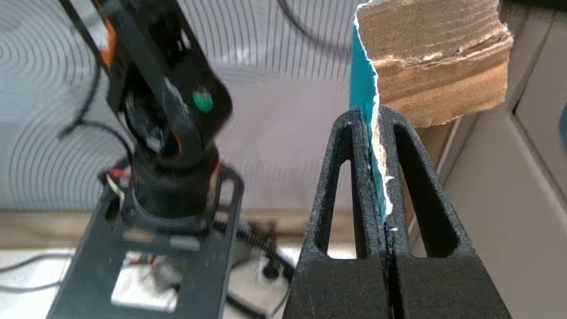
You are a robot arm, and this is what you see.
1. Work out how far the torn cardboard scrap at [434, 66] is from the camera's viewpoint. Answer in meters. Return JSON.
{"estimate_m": 0.140}
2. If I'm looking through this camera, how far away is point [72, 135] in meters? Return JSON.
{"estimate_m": 0.943}
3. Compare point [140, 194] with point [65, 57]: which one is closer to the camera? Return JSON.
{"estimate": "point [140, 194]"}
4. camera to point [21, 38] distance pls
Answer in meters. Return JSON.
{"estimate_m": 0.778}
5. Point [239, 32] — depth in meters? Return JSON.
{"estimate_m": 0.750}
